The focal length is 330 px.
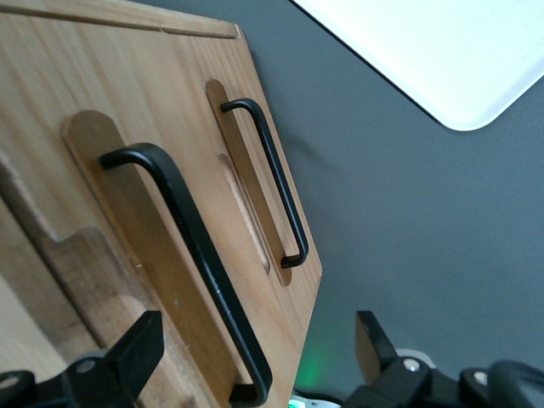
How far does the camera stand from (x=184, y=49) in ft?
0.82

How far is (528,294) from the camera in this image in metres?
0.41

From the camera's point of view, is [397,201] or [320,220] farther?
[320,220]

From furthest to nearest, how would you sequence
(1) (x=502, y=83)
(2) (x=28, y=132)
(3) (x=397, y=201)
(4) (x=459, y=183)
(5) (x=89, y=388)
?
(3) (x=397, y=201)
(4) (x=459, y=183)
(1) (x=502, y=83)
(2) (x=28, y=132)
(5) (x=89, y=388)

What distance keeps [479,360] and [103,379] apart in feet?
1.77

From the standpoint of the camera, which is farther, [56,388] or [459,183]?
[459,183]

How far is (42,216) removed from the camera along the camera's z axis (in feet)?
0.42

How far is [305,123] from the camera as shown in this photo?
398mm

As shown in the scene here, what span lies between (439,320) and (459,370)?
0.325 ft

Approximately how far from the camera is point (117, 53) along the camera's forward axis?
0.18 metres

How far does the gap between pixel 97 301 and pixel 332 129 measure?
1.036 ft

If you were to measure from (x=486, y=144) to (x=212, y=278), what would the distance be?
334mm

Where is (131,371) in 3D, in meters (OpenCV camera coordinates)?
(-0.049, 0.057, 0.110)

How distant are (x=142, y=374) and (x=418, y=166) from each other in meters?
0.35

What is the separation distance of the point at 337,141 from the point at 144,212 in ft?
0.91

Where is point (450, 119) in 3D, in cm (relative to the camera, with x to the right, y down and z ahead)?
(18.5, -9.0, 34.5)

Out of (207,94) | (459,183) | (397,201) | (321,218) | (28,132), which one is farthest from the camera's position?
(321,218)

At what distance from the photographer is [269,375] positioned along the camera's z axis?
0.19 meters

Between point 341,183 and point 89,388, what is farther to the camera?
point 341,183

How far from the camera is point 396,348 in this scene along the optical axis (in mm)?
502

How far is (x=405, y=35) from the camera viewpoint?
32.7cm

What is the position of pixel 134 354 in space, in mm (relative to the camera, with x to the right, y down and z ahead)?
(-49, 52, 112)

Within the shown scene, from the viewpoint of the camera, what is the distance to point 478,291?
423 mm
